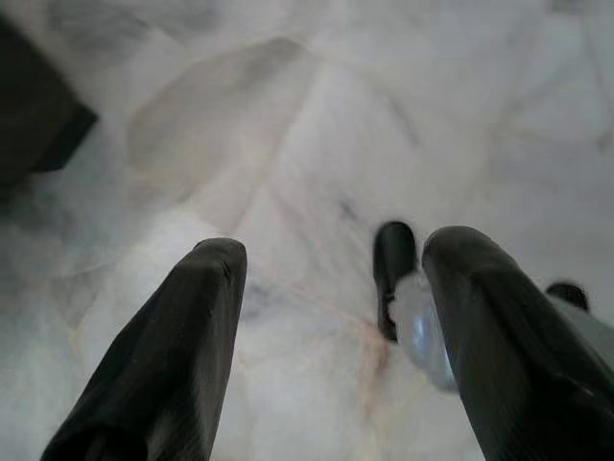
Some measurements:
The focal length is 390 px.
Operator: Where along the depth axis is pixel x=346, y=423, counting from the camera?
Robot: Roughly 69.0 cm
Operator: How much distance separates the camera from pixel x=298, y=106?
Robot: Roughly 68.0 cm
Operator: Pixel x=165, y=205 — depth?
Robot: Roughly 71.6 cm
